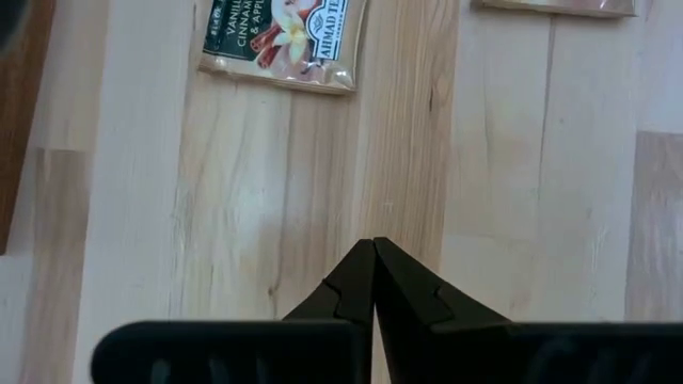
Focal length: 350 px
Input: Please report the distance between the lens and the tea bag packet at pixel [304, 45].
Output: 16.6 cm
